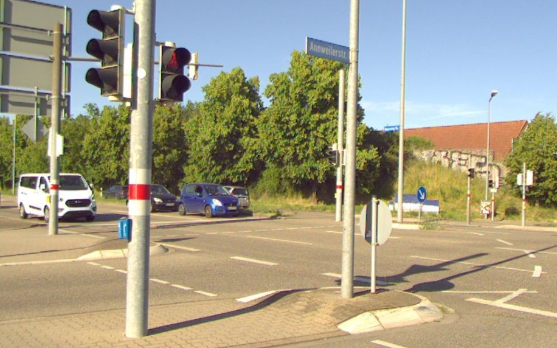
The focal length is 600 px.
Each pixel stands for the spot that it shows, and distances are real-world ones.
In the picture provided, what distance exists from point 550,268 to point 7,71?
1512 centimetres

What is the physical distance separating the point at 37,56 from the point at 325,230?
33.6ft

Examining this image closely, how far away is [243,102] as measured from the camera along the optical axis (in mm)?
53306

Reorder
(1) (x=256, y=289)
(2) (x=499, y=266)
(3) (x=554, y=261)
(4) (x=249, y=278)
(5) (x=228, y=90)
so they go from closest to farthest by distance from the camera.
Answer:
(1) (x=256, y=289), (4) (x=249, y=278), (2) (x=499, y=266), (3) (x=554, y=261), (5) (x=228, y=90)

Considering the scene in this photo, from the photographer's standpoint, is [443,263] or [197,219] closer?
[443,263]

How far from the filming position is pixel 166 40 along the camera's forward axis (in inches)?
240

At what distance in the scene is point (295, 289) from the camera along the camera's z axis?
25.8 ft

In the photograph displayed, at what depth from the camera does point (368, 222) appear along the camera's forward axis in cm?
808

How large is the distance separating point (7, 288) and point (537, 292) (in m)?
7.73

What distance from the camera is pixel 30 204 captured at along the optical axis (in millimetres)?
24858

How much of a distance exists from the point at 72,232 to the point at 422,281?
11.1m

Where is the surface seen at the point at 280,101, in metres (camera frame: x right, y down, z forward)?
(0.04, -5.26, 45.32)

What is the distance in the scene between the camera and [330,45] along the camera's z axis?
7.57 metres

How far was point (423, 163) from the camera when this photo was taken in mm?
51250

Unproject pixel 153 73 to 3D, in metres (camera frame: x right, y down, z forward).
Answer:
(-1.27, -0.98, 6.00)

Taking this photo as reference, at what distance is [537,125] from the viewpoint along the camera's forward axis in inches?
1764

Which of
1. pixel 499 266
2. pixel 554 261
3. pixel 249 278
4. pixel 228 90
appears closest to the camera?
pixel 249 278

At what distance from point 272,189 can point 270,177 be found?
114cm

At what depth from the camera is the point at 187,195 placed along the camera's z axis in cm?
2850

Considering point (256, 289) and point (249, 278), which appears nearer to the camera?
point (256, 289)

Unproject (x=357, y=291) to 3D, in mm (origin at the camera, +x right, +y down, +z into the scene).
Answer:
(1015, 1461, 7823)

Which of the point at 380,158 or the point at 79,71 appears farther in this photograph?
the point at 380,158

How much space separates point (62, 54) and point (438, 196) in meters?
35.3
